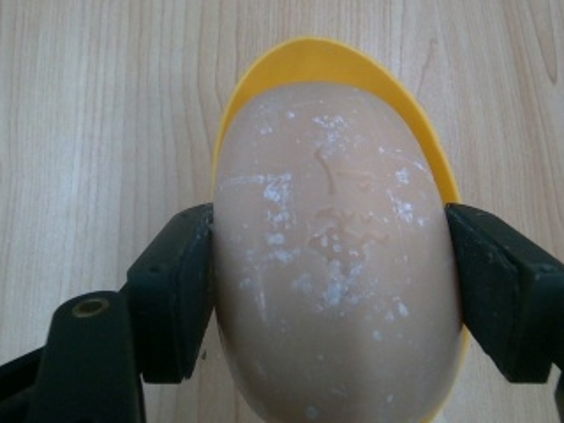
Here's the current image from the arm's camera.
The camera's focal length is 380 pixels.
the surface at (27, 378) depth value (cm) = 6
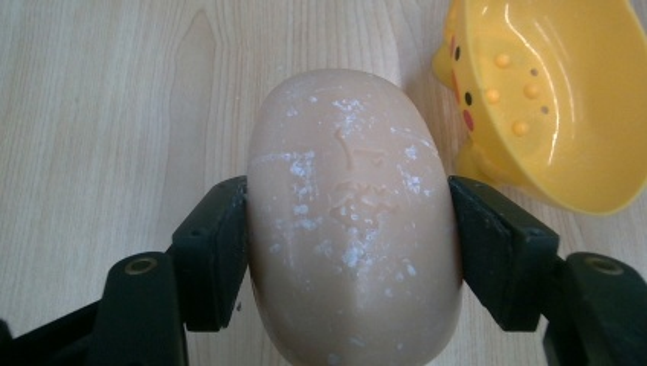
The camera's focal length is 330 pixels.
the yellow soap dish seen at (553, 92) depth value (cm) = 16
